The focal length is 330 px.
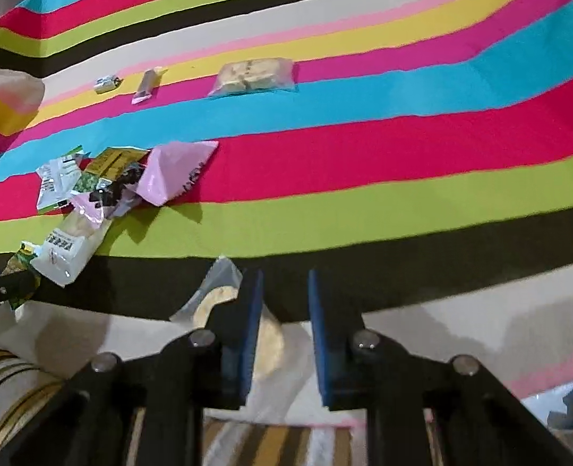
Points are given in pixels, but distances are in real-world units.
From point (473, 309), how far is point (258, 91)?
0.837 ft

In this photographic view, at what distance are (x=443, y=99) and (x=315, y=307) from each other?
0.784 feet

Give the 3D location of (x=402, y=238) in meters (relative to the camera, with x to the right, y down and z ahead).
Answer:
(0.071, 0.004, 0.195)

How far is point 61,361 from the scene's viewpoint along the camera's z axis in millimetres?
181

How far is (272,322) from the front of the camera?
0.175m

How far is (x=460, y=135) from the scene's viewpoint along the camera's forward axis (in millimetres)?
226

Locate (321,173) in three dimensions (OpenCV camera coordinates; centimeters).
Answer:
(2.5, -4.2, 22.9)

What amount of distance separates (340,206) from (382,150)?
59 millimetres

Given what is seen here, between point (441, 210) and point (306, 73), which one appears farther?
point (306, 73)

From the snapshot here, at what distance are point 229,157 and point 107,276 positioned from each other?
5.18 inches

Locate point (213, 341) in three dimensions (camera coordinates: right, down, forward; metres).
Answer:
(-0.019, 0.028, 0.080)

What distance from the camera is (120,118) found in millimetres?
308

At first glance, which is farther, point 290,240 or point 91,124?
point 91,124

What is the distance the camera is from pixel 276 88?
0.284 meters

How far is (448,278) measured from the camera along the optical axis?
177 mm

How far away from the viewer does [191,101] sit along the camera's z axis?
30.0 centimetres

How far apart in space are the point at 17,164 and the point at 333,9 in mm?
444

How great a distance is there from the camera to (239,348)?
0.082 m

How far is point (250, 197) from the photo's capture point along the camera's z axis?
22.8 centimetres

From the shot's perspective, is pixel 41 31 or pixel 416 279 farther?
pixel 41 31

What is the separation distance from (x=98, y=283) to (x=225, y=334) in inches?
6.82

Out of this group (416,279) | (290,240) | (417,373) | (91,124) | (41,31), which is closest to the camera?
(417,373)

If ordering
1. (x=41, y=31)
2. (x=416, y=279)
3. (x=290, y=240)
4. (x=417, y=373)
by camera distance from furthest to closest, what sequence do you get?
(x=41, y=31)
(x=290, y=240)
(x=416, y=279)
(x=417, y=373)
